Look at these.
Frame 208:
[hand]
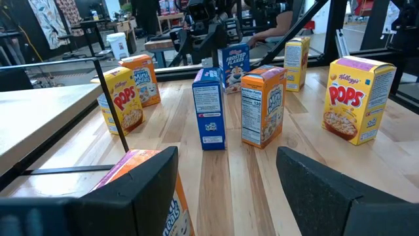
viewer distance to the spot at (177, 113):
0.515m.
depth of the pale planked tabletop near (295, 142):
0.368m.
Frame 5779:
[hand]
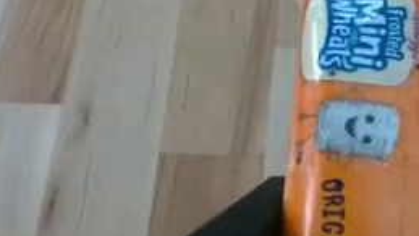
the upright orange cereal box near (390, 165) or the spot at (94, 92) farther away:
The spot at (94, 92).
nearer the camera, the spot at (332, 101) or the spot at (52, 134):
The spot at (332, 101).
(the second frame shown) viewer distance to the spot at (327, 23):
0.093m.
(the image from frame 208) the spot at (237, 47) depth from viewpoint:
0.536m.
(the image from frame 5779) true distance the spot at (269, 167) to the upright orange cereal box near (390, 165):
0.134m.
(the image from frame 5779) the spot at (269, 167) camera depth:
0.217m.
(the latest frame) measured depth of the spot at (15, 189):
0.236m.
